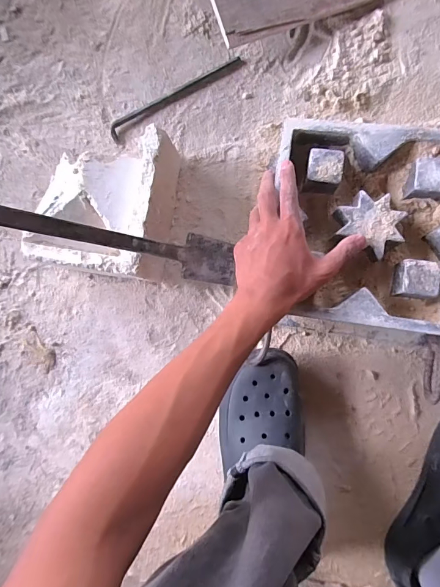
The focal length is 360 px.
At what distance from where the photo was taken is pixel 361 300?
1.329ft

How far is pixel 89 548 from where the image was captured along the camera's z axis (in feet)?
0.678

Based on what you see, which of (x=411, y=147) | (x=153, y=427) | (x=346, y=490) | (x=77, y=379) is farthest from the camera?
(x=77, y=379)

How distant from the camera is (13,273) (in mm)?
600

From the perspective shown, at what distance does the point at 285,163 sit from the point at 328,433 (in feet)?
1.242

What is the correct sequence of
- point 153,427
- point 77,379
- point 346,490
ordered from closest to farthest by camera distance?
point 153,427 < point 346,490 < point 77,379

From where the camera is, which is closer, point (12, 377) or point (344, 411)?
point (344, 411)

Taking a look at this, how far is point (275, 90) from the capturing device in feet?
1.827

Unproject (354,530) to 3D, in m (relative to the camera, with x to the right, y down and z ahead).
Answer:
(0.191, 0.336, 0.513)

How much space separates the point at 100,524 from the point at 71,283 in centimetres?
42.8

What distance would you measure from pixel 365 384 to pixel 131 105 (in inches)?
22.05

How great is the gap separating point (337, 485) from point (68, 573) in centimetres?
42.6

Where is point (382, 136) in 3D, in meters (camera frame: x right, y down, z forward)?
(0.183, -0.177, 0.407)

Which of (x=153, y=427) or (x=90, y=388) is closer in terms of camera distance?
(x=153, y=427)

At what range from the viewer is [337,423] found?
1.724 ft

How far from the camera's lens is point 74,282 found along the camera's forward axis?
576 mm

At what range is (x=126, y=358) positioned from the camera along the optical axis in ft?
1.824

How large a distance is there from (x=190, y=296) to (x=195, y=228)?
10.6 centimetres

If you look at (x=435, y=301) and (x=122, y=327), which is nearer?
(x=435, y=301)

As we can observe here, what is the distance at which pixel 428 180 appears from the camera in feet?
1.311

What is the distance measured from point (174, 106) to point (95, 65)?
0.153 m

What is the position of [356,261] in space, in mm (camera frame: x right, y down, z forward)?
(167, -39, 442)

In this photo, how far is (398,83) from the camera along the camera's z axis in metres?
0.534
